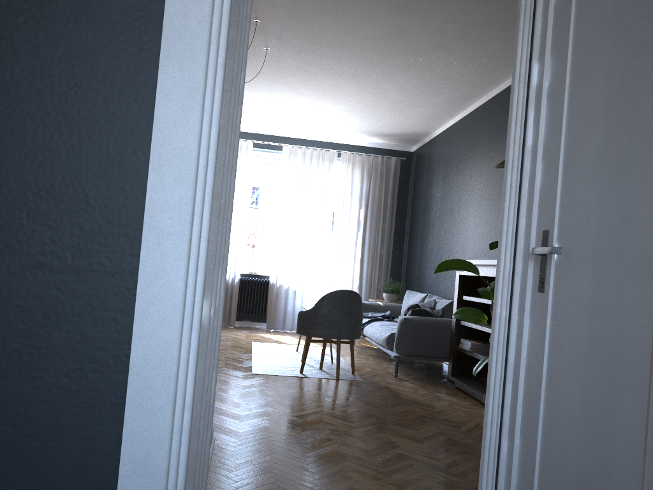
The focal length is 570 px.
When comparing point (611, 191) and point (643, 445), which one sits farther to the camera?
point (611, 191)

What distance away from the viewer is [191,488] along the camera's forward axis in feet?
6.07

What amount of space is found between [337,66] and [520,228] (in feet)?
13.4

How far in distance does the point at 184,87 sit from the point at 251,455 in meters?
2.34

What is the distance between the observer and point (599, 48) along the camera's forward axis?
1.70 metres

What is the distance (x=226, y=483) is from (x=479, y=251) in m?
4.16

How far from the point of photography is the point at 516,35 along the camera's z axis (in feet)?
6.85

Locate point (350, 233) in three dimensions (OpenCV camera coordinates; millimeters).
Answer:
(363, -316, 8573)

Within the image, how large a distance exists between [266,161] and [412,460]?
6518mm

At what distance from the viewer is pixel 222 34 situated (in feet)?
3.22

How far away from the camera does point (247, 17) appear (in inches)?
76.2

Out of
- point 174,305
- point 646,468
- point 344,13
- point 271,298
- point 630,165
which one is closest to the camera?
point 174,305

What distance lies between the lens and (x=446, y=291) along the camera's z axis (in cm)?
682

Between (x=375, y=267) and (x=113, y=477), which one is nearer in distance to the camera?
(x=113, y=477)

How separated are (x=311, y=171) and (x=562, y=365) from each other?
7.06 m

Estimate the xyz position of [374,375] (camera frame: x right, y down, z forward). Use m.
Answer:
(0.46, 1.17, 5.45)

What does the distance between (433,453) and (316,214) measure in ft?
18.7

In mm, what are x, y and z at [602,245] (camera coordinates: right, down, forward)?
(779, -23, 1597)

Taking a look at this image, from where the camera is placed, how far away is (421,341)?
537cm

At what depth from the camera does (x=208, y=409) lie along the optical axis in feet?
6.19

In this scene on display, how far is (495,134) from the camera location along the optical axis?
19.1ft

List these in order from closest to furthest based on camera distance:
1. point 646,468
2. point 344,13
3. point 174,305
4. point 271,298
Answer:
1. point 174,305
2. point 646,468
3. point 344,13
4. point 271,298

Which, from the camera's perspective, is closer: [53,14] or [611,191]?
[53,14]
